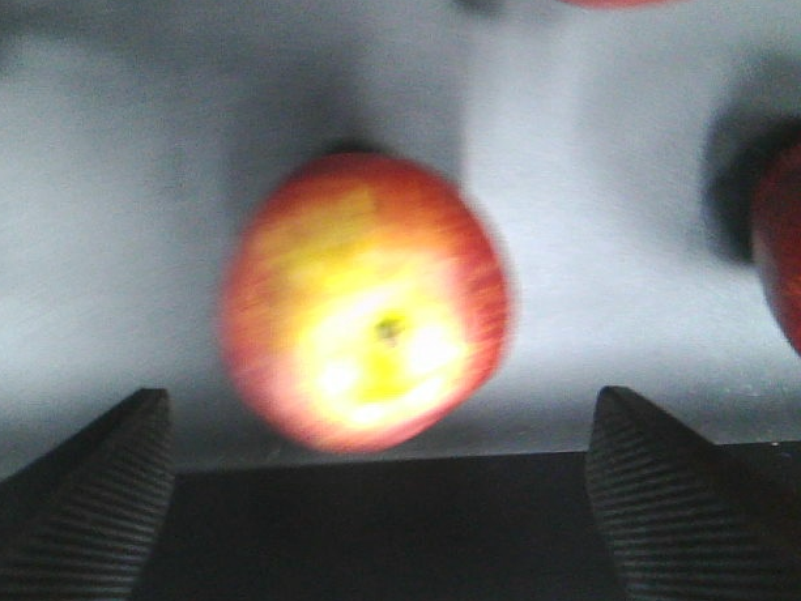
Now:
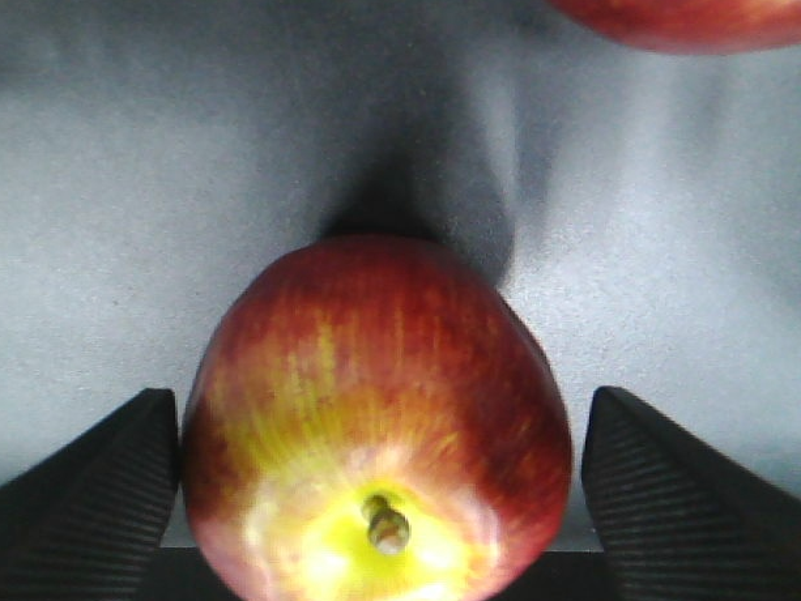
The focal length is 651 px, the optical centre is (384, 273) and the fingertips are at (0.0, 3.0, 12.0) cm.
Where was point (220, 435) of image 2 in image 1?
[272, 267]
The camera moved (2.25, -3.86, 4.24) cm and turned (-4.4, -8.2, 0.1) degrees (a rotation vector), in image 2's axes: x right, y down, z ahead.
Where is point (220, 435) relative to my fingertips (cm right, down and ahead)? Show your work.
Same point in image 1: (272, 267)
Lens distortion: small
Corrected for the turn = (272, 267) rotated by (4.4, 8.2, -0.1) degrees = (366, 217)
Shift in y = 217 - 435 = -218 px
Pixels from centre = 217 - 273 = -56 px
Depth = (focal length * move down - pixels from centre * move ahead) / shift = (651 * (-3.86) - (-56) * 4.24) / (-218) = (-2512.86 - (-237.44)) / (-218) = -2275.42 / (-218) = 10.4 cm
Right of the camera = (x - centre x) * depth / focal length = (220 - 384) * 10.4 / 651 = -2.6 cm
Down from the camera = (y - centre y) * depth / focal length = (435 - 273) * 10.4 / 651 = 2.6 cm
From the fingertips = (right, down, depth) - fingertips = (-2.6, 2.6, 10.4) - (0.0, 3.0, 12.0) = (-2.6, -0.4, -1.6) cm
Between the fingers? maybe
